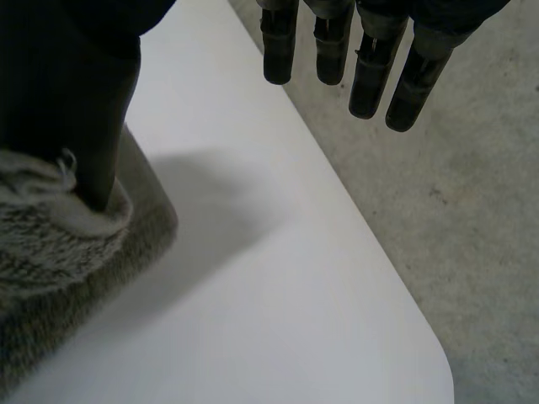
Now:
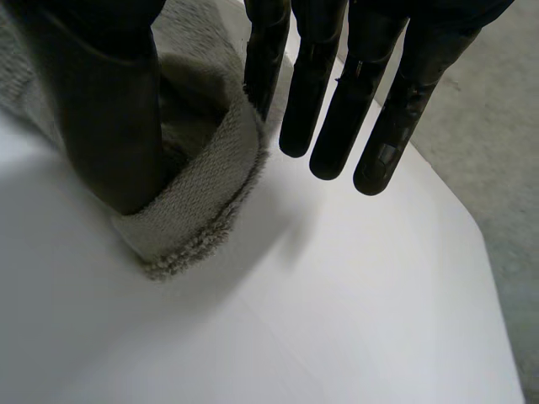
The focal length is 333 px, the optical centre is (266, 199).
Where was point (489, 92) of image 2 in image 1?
[481, 215]
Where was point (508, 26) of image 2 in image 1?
[509, 148]
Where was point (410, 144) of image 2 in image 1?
[383, 253]
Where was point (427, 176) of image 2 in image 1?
[394, 303]
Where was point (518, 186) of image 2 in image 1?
[502, 330]
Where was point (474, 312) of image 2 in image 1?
out of view
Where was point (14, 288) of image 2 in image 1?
out of view
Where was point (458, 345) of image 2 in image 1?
out of view
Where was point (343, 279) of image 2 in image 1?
out of view
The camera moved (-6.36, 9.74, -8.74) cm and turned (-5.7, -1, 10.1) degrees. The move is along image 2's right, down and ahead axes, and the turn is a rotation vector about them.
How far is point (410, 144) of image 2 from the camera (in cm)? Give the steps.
Same point in image 1: (383, 253)
Lens distortion: small
Without the rotation = (383, 253) rotated by (5.7, 1, -10.1) degrees = (393, 198)
Disparity in y = 198 − 144 = 54 px
Pixels from centre = 198 − 199 = -1 px
Depth = (focal length × move down − pixels from centre × move ahead) / disparity = (333 × 9.74 − (-1) × (-8.74)) / 54 = (3243.42 − 8.74) / 54 = 3234.68 / 54 = 59.9 cm
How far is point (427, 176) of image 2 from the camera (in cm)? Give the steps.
Same point in image 1: (394, 303)
Lens distortion: small
Without the rotation = (394, 303) rotated by (5.7, 1, -10.1) degrees = (411, 244)
Disparity in y = 244 − 176 = 68 px
Pixels from centre = 244 − 199 = 45 px
Depth = (focal length × move down − pixels from centre × move ahead) / disparity = (333 × 9.74 − 45 × (-8.74)) / 68 = (3243.42 − (-393.3)) / 68 = 3636.72 / 68 = 53.5 cm
